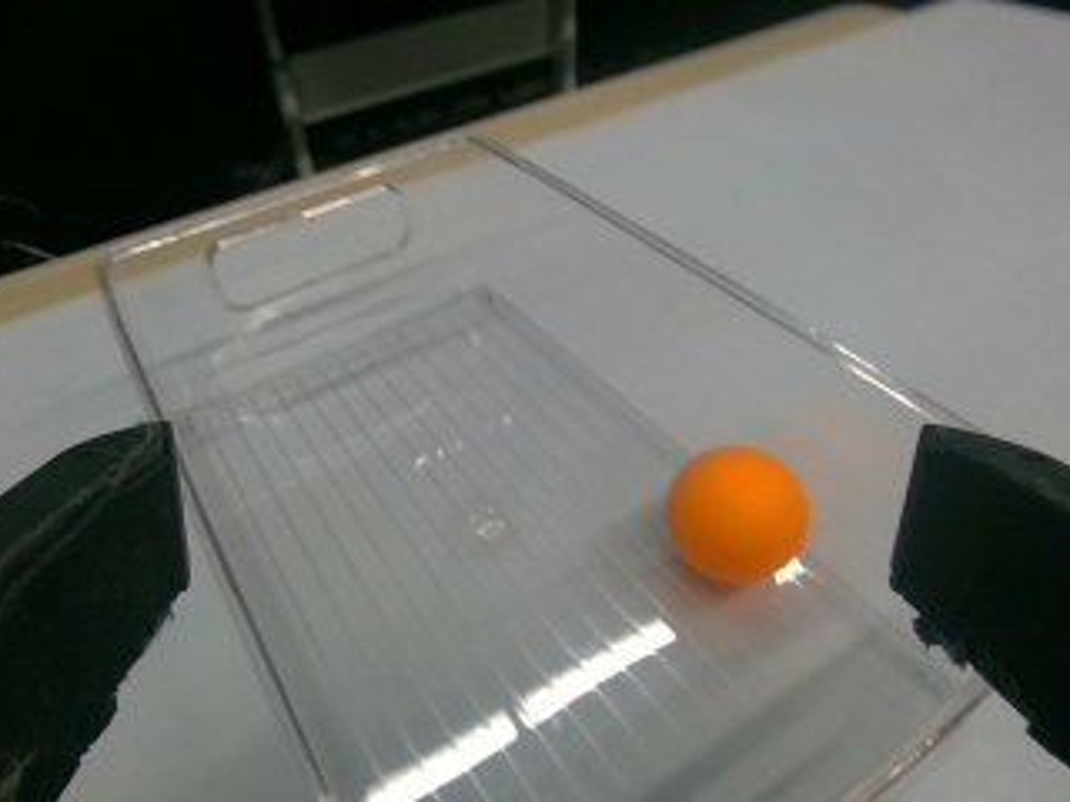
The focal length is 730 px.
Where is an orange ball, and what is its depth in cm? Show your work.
Position in the image: (737, 502)
Edges: (688, 464), (788, 563)
Span in the image = sqrt((788 - 688)**2 + (563 - 464)**2) = 141 px
True span ~ 3.9 cm
Depth = focal length * true span / span in the image = 730 * 3.9 / 141 = 20.2 cm
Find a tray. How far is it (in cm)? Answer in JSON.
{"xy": [443, 362], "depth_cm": 32.0}
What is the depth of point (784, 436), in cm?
27.4
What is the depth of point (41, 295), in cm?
43.2
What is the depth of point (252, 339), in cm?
34.6
